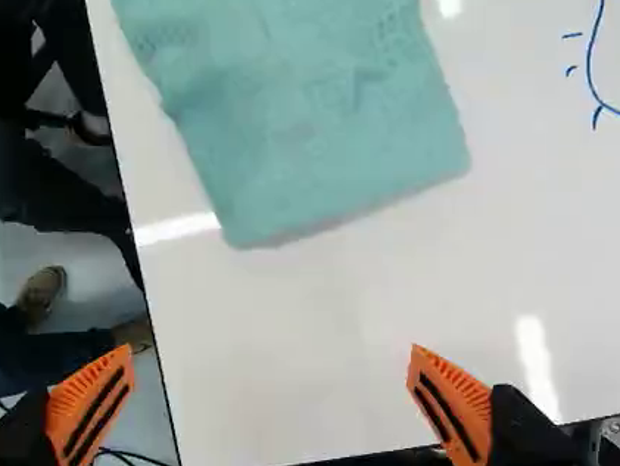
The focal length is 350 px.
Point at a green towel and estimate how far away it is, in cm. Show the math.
Pixel: (273, 27)
Endpoints: (157, 87), (419, 18)
Span in pixels = sqrt((419 - 157)**2 + (87 - 18)**2) = 271 px
Physical span ~ 16.5 cm
Depth = focal length * physical span / span in pixels = 350 * 16.5 / 271 = 21.3 cm
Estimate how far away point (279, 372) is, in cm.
21.9
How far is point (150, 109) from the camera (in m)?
0.240
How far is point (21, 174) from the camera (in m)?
0.551
